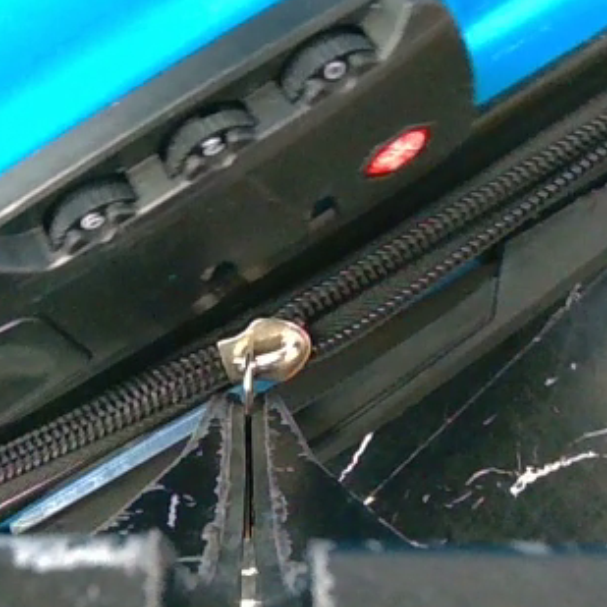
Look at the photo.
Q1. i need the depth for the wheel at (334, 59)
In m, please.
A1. about 0.103 meters

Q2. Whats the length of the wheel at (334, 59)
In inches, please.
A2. about 0.5 inches

